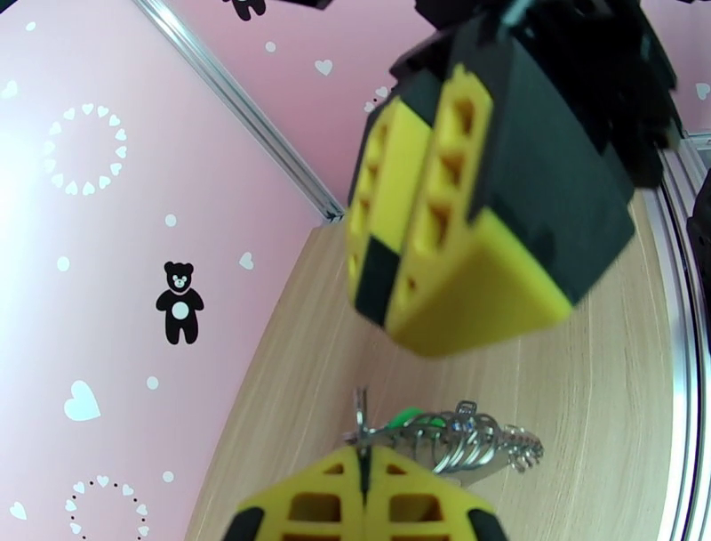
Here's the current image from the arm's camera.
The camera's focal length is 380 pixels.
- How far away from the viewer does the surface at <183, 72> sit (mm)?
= 612
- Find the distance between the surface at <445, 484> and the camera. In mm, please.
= 70
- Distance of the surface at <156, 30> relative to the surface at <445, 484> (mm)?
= 874
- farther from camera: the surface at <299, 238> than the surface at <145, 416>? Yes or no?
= Yes
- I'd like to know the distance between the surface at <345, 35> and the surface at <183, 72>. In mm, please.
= 356
